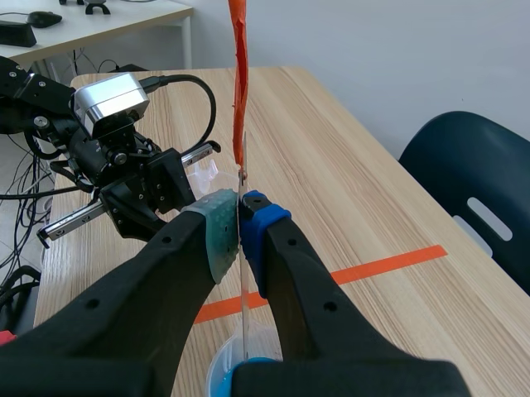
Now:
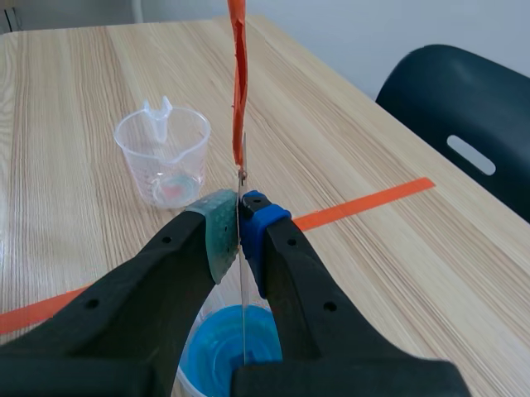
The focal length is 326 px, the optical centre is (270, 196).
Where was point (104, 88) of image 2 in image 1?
[157, 134]
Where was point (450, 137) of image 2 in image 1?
[470, 199]
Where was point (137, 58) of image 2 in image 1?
[186, 105]
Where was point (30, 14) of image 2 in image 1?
[94, 45]
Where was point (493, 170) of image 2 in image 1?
[510, 237]
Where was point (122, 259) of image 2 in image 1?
hidden
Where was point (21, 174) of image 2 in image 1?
hidden
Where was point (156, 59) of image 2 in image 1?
[203, 106]
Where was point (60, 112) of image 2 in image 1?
hidden
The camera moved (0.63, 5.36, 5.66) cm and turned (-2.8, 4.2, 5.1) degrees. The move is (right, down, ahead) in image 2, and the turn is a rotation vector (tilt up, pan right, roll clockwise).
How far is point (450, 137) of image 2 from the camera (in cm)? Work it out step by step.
Match in image 1: (470, 199)
Lens distortion: small
Without the rotation = (470, 199) rotated by (2.8, -4.2, -5.1) degrees = (438, 167)
Disparity in y = 167 − 137 = 30 px
Pixels from centre = 167 − 196 = -29 px
Depth = (focal length × move down − pixels from centre × move ahead) ÷ disparity = (326 × 5.36 − (-29) × 5.66) ÷ 30 = (1747.36 − (-164.14)) ÷ 30 = 1911.5 ÷ 30 = 63.7 cm
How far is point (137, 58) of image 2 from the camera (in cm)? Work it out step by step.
Match in image 1: (186, 105)
Lens distortion: small
Without the rotation = (186, 105) rotated by (2.8, -4.2, -5.1) degrees = (150, 95)
Disparity in y = 95 − 58 = 37 px
Pixels from centre = 95 − 196 = -101 px
Depth = (focal length × move down − pixels from centre × move ahead) ÷ disparity = (326 × 5.36 − (-101) × 5.66) ÷ 37 = (1747.36 − (-571.66)) ÷ 37 = 2319.02 ÷ 37 = 62.7 cm
